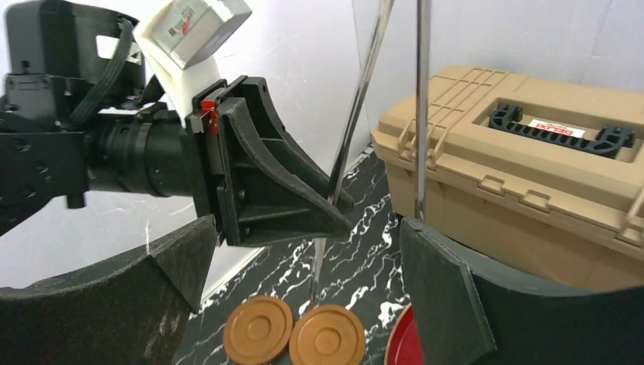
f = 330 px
The spot at pixel x=326, y=286 lies at roughly 21.3 inches from the camera.
Of the two, the spot at pixel x=84, y=67 and the spot at pixel x=187, y=289, the one nearest the camera is the spot at pixel x=187, y=289.
From where the picture was taken, the spot at pixel x=256, y=83 is about 8.6 inches away.
The distance between the lens and the spot at pixel x=438, y=260 is 4.0 inches.
As far as I can tell, the spot at pixel x=55, y=46 is 7.4 inches from the camera.
